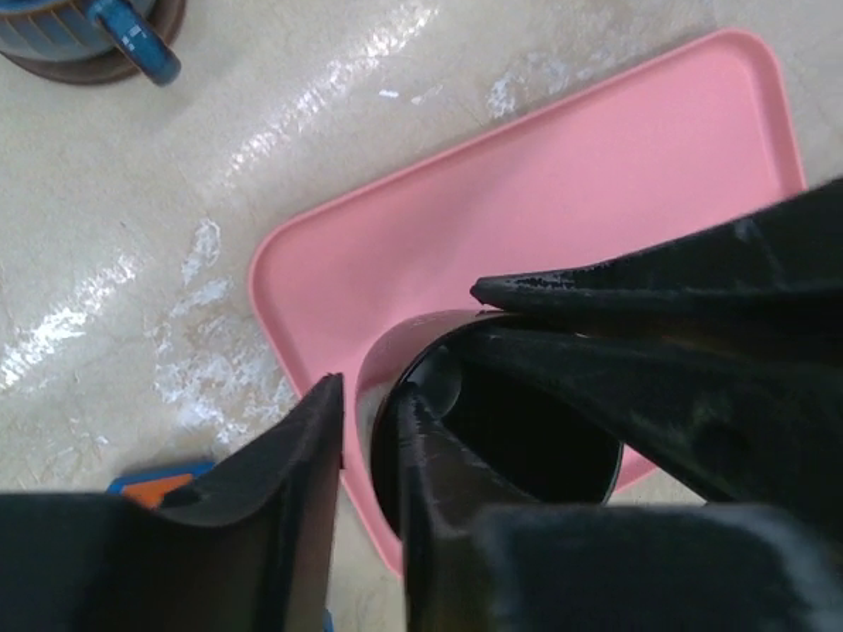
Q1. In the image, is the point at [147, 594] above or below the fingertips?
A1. Below

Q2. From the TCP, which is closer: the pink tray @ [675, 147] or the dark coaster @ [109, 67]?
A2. The dark coaster

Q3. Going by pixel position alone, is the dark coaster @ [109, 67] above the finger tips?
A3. Yes

